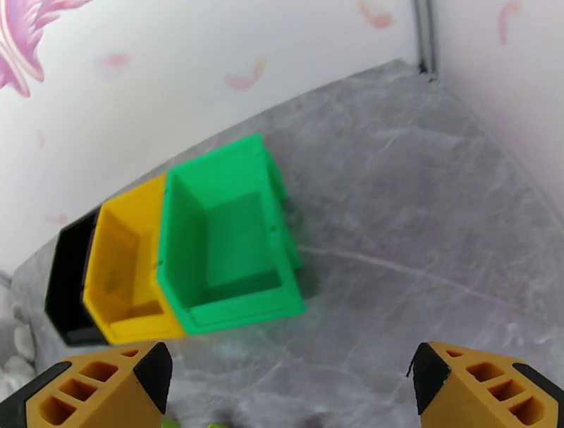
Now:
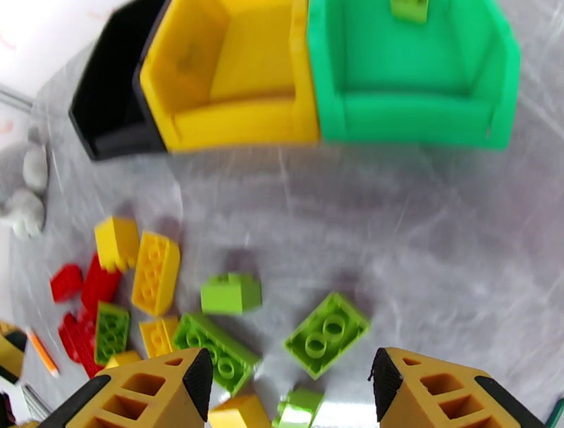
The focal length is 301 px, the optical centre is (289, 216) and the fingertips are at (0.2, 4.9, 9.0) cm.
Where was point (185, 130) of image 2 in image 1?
[117, 332]
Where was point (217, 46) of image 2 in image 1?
[132, 264]
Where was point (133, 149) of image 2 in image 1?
[91, 341]
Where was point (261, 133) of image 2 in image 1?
[156, 333]
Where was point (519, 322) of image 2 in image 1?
[368, 423]
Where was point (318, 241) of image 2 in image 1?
[205, 395]
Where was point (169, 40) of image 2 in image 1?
[96, 271]
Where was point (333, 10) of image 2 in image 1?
[180, 248]
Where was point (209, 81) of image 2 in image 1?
[130, 293]
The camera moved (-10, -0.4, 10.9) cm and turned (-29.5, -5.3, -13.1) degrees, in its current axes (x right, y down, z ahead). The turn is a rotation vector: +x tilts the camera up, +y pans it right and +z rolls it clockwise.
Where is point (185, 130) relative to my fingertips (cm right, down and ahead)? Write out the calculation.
In image 1: (117, 332)
Lens distortion: too large to triangulate
Estimated depth ≈ 20.0 cm
Right of the camera ≈ -7.5 cm
Down from the camera ≈ -6.2 cm
From the fingertips = (right, down, depth) - fingertips = (-7.5, -6.2, 20.0) - (0.2, 4.9, 9.0) = (-7.7, -11.1, 11.0) cm
Between the fingers? no
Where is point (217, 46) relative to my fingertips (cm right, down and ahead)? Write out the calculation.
In image 1: (132, 264)
Lens distortion: too large to triangulate
Estimated depth ≈ 24.3 cm
Right of the camera ≈ -6.9 cm
Down from the camera ≈ -16.2 cm
From the fingertips = (right, down, depth) - fingertips = (-6.9, -16.2, 24.3) - (0.2, 4.9, 9.0) = (-7.1, -21.1, 15.3) cm
Between the fingers? no
